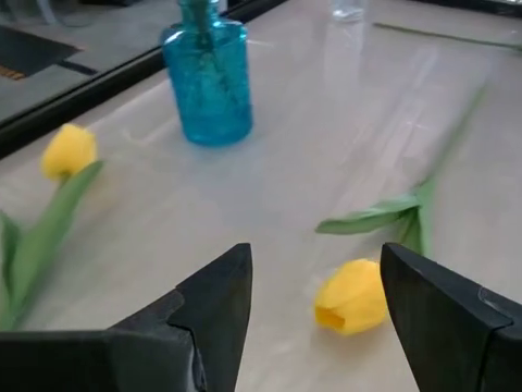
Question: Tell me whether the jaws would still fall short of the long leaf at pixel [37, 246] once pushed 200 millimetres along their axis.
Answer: no

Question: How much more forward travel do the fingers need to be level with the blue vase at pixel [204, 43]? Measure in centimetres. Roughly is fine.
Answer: Estimated 17 centimetres.

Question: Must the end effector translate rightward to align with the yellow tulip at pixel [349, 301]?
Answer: yes

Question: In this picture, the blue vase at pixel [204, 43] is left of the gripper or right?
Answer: From what I can see, left.

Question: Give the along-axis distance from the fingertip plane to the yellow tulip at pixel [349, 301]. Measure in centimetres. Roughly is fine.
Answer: 4 centimetres more.

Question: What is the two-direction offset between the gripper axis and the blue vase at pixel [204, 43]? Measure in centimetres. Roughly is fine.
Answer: Aligning the claw with the blue vase at pixel [204, 43] in the end effector's frame takes 7 centimetres to the left and 7 centimetres up.

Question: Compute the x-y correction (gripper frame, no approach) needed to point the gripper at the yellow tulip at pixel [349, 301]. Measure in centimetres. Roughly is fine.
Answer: To center the yellow tulip at pixel [349, 301] on the tool axis, the gripper moves 2 centimetres to the right and 4 centimetres down.

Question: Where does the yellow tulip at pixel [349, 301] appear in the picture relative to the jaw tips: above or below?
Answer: In the picture, the yellow tulip at pixel [349, 301] is below the jaw tips.

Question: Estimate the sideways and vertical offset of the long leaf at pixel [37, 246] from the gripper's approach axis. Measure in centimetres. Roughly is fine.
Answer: The alignment correction needed for the long leaf at pixel [37, 246] in the tool frame is 15 centimetres to the left and 4 centimetres down.

